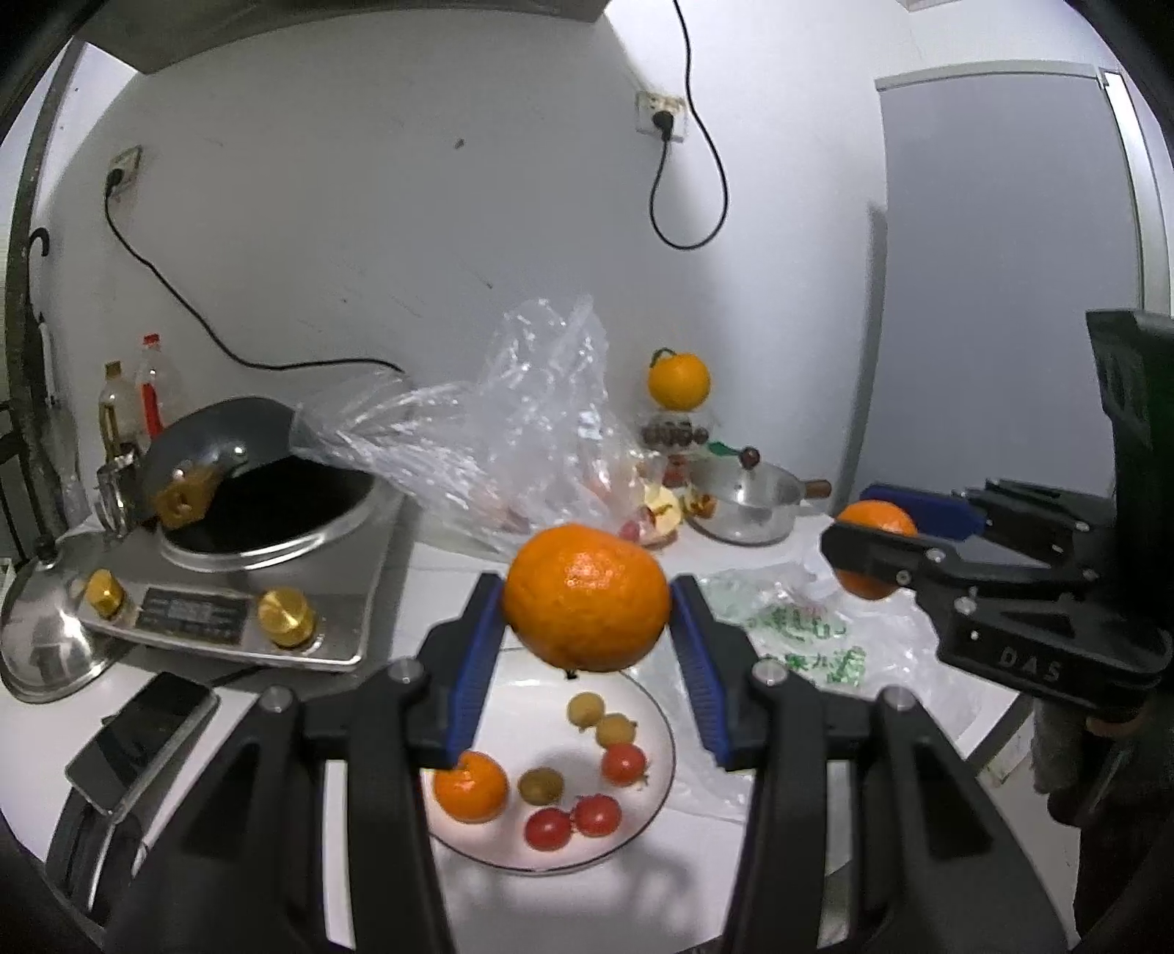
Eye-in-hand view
Would an on-camera flash light the stacked orange near 678,380 less strongly than the induction cooker? Format: JSON

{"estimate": "yes"}

Which direction would be a mistaken instruction for sliding from the stacked orange near 678,380 over to the induction cooker in this image, right or left? Format: JSON

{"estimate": "right"}

Quick one: tapping the induction cooker to move it nearer the stacked orange near 678,380. right or left side, as seen in the image? Format: JSON

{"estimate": "left"}

To drag the wok toward the middle of the image, which side of it do you hold, right or left? Format: JSON

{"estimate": "right"}

Suppose a toy car drives from the wok straight to the photo's left side. Does it have to cross the middle of the photo? Format: JSON

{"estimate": "no"}

